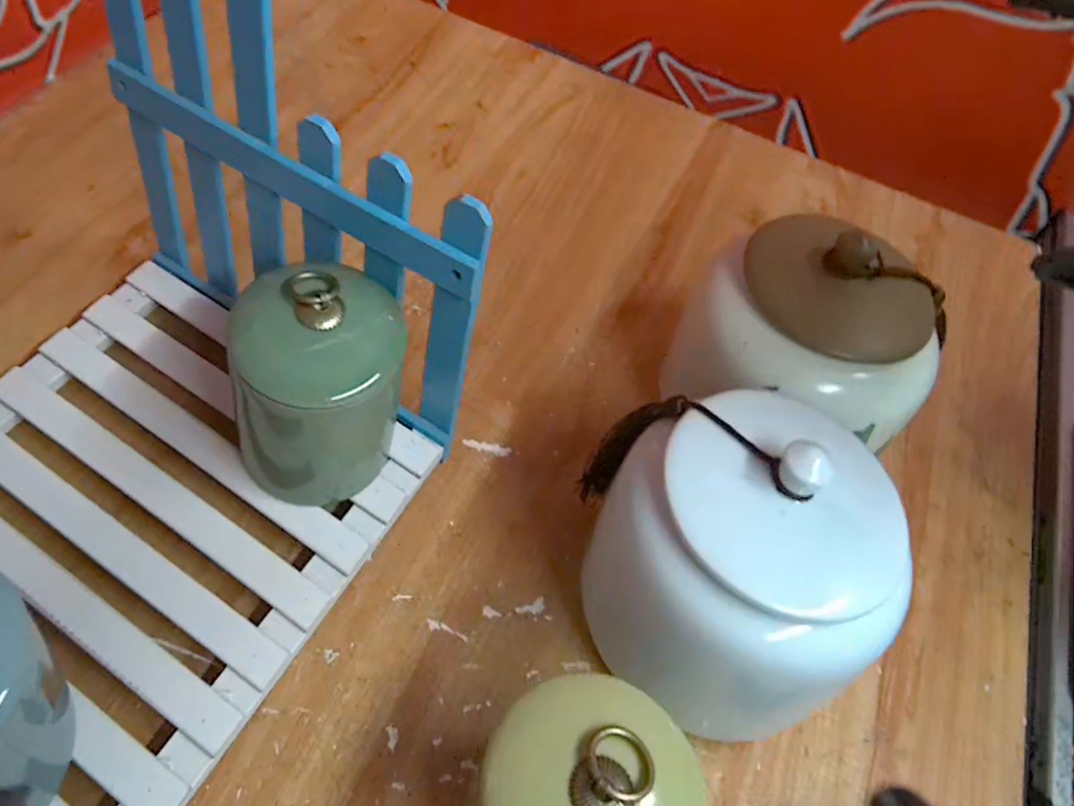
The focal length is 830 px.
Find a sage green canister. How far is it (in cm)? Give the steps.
Pixel: (319, 326)
Endpoints: (317, 263), (317, 504)
Apparent span = 504 - 263 = 241 px
Actual span ~ 11.0 cm
Distance from the camera = focal length * actual span / apparent span = 830 * 11.0 / 241 = 37.9 cm
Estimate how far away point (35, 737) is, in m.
0.292
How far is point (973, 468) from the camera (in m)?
0.499
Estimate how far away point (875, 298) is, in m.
0.415
